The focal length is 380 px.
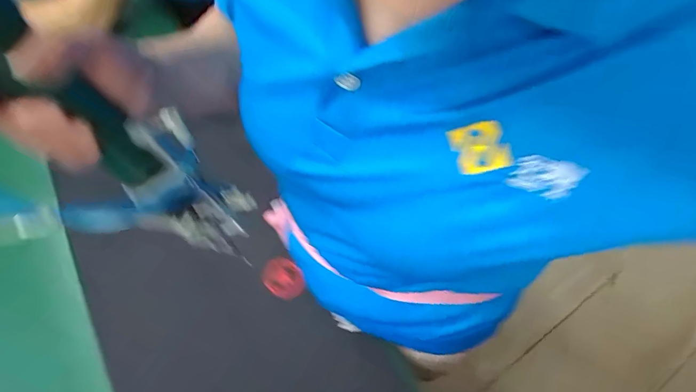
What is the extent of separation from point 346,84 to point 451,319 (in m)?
0.288

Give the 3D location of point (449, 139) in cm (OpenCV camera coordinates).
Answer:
(5.4, -3.0, 20.2)

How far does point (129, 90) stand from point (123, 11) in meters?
0.653

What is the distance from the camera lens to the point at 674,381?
3.566ft

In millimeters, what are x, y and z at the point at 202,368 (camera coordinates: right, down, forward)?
(-257, 304, 662)

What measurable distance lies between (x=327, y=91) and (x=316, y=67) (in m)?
0.016

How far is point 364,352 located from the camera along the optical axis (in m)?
0.859

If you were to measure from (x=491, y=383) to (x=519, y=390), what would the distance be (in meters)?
0.081

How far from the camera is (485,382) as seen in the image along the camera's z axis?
1.136 meters

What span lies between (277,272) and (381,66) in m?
0.385

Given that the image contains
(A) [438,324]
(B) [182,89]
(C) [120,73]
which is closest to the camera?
(C) [120,73]

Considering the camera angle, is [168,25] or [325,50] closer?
[325,50]

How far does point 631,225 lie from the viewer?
0.202 metres

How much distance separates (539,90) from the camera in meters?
0.174

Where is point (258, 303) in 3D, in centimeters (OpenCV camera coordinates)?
(-17.6, 20.9, 73.5)

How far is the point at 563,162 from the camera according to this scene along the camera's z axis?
0.189 m

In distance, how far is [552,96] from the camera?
0.567 ft

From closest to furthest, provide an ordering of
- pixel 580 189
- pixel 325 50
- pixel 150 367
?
1. pixel 580 189
2. pixel 325 50
3. pixel 150 367

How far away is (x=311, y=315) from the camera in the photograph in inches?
32.02

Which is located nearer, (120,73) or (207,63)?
(120,73)

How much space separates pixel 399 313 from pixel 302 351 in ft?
1.531

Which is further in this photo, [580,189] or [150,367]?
[150,367]

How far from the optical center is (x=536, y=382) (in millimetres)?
1134
